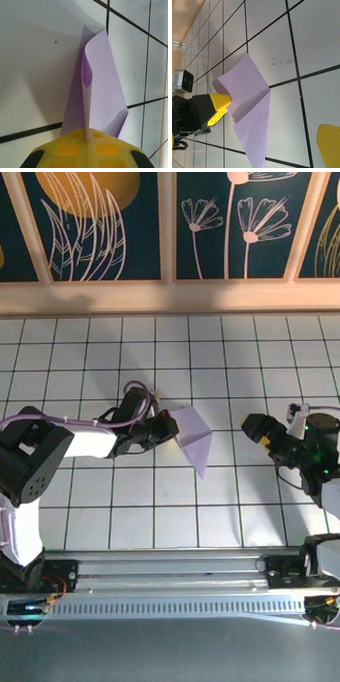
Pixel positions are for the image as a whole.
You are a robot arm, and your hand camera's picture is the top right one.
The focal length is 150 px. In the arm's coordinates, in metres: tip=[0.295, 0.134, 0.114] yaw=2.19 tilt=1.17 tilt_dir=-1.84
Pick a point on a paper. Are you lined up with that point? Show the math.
Paper: at (252, 95)
Where the gripper would land, going straight down: (330, 131)
Offset right in the image ≈ -0.119 m
Offset up in the image ≈ 0.059 m
Image right, in the arm's axes = (cos(yaw), sin(yaw)) = (cos(2.19), sin(2.19)) = (-0.580, 0.814)
Image up, in the arm's axes = (-sin(yaw), cos(yaw)) = (-0.814, -0.580)
Move = offset right * image right + offset up * image up = -0.119 * (-0.580, 0.814) + 0.059 * (-0.814, -0.580) = (0.021, -0.131) m
Target = tip + move = (0.295, 0.134) + (0.021, -0.131) = (0.316, 0.003) m
Length of the move = sqrt(0.021^2 + (-0.131)^2) = 0.133 m
Lined up (within 0.02 m)? 0.133 >= 0.02, so no
